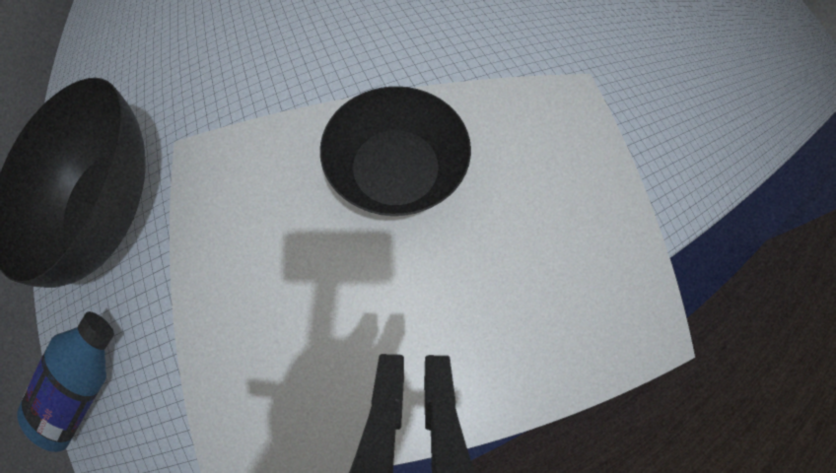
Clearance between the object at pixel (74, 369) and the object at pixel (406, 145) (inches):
8 inches
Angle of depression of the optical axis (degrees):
73°
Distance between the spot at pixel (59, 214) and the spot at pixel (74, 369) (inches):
7 inches
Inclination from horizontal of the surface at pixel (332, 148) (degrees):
61°
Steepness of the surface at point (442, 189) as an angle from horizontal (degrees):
58°
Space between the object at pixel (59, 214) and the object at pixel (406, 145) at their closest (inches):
6 inches
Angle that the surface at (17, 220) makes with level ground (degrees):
75°
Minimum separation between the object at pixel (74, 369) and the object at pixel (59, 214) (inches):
1 inch
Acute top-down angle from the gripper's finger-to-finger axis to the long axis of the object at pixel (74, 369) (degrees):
53°
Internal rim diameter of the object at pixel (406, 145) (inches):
4 inches
